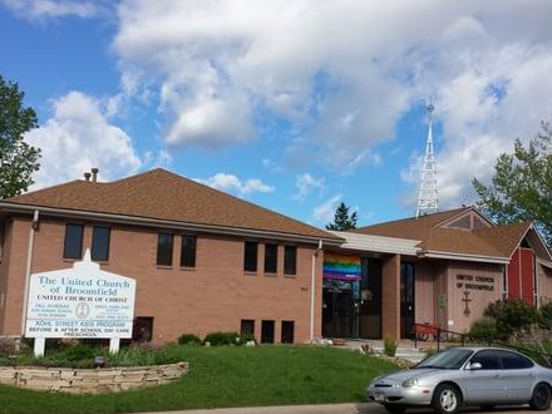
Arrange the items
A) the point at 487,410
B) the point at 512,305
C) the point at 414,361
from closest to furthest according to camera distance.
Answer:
the point at 487,410
the point at 414,361
the point at 512,305

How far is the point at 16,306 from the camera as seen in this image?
23023 mm

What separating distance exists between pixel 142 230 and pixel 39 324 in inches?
318

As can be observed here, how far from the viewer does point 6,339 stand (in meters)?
19.1

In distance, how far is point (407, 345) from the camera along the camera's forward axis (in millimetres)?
28216

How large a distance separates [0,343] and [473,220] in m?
26.3

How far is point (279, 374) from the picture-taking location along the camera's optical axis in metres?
18.0

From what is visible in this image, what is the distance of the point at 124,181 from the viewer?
2740 cm

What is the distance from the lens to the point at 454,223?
120ft

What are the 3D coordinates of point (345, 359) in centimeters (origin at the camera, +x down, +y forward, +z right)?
(433, 2032, 198)

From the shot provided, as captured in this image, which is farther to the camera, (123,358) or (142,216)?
(142,216)

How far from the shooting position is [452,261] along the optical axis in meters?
32.3

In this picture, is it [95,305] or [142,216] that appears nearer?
[95,305]

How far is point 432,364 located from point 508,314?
16.4 m

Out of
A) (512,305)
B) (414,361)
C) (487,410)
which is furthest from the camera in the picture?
(512,305)

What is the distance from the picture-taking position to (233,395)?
15.8m

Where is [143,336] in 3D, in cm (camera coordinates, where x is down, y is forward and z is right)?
(434, 2416, -441)

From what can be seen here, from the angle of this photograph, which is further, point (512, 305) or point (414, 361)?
point (512, 305)

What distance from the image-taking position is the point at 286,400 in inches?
636

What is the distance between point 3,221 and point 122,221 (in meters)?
4.84

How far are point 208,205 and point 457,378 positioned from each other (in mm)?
14816

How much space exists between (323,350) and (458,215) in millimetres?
17847

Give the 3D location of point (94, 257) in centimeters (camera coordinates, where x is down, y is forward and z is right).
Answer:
(171, 2444, -610)
